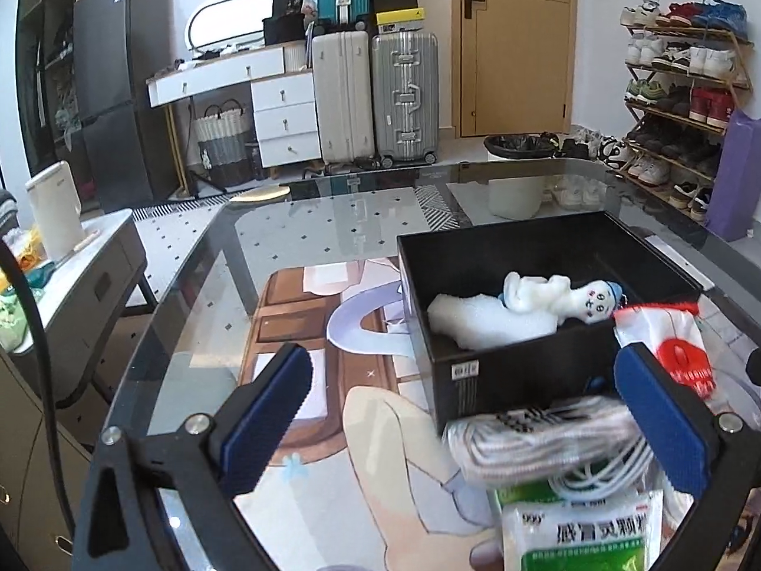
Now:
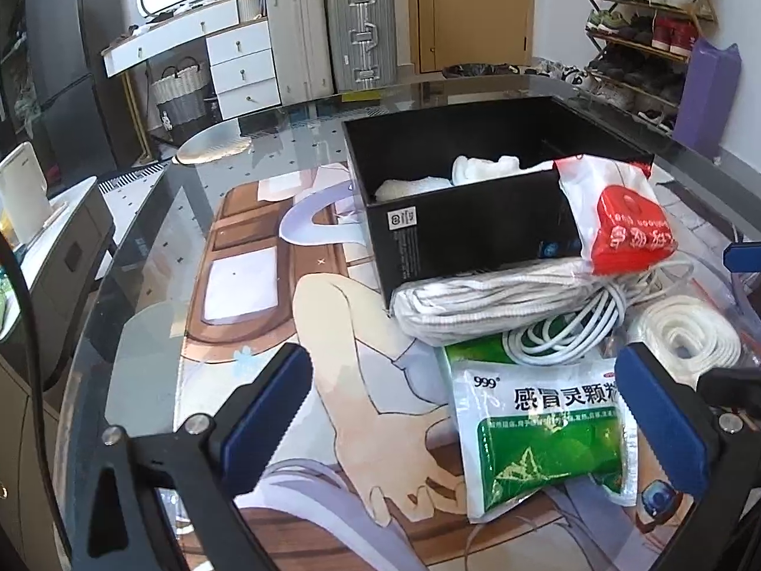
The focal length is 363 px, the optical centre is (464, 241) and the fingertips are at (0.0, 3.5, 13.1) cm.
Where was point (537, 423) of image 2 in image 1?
[574, 553]
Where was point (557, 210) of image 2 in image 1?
[608, 353]
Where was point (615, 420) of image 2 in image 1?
[641, 548]
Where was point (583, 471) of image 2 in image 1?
out of view
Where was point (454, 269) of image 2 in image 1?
[507, 405]
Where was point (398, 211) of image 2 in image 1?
[462, 364]
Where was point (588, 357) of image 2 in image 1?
[625, 492]
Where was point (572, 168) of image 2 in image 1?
[629, 320]
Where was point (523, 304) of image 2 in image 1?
[572, 452]
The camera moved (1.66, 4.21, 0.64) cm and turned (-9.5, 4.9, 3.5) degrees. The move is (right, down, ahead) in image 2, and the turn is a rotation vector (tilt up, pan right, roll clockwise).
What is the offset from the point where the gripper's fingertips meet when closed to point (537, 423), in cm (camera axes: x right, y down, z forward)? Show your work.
In image 1: (574, 553)
Lens distortion: too large to triangulate
Depth by eye ≈ 12.5 cm
Right of the camera ≈ 2.8 cm
Down from the camera ≈ 7.0 cm
From the fingertips = (right, down, depth) − fingertips = (2.8, 7.0, 12.5) − (0.0, 3.5, 13.1) = (2.8, 3.5, -0.6) cm
Between the fingers? no
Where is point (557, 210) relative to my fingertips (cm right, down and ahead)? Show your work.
In image 1: (608, 353)
Lens distortion: too large to triangulate
Depth by eye ≈ 19.4 cm
Right of the camera = (x − centre x) × depth / focal length = (557 − 464) × 19.4 / 363 = 5.0 cm
Down from the camera = (y − centre y) × depth / focal length = (210 − 241) × 19.4 / 363 = -1.7 cm
From the fingertips = (right, down, depth) − fingertips = (5.0, -1.7, 19.4) − (0.0, 3.5, 13.1) = (5.0, -5.2, 6.3) cm
Between the fingers? no
